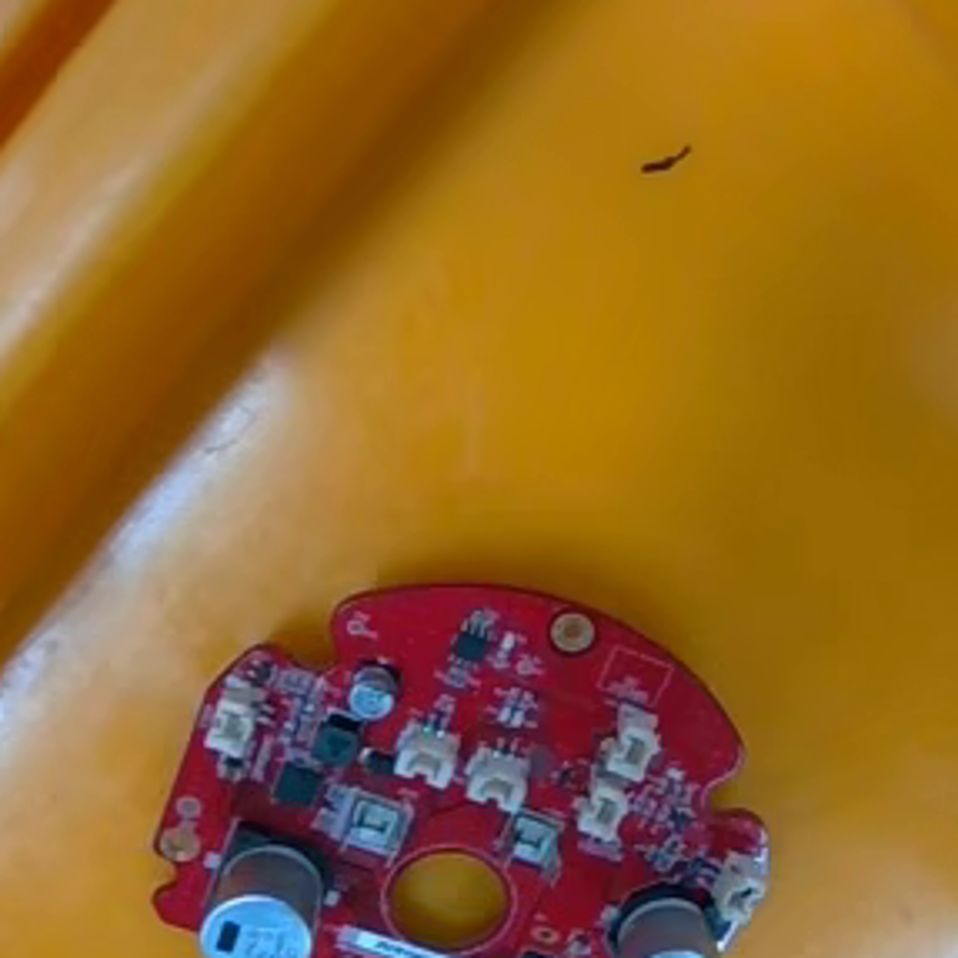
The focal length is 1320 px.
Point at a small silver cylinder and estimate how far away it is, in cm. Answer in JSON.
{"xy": [262, 912], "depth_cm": 18.8}
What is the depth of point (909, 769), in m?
0.222
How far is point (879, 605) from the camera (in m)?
0.213
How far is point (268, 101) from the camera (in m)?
0.128
